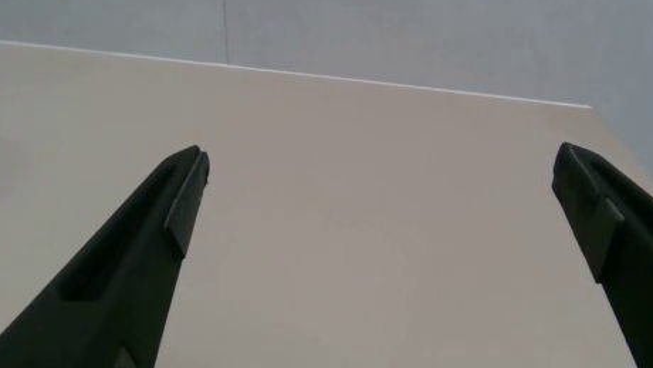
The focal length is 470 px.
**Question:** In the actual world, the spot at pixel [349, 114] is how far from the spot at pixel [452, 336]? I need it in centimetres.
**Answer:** 33.9 cm

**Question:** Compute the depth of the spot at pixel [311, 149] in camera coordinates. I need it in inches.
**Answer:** 21.8 in

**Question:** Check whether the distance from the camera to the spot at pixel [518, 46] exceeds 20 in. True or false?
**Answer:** True

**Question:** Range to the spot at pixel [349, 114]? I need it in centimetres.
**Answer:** 62.2 cm

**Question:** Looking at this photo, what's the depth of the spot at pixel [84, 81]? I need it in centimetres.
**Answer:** 65.7 cm

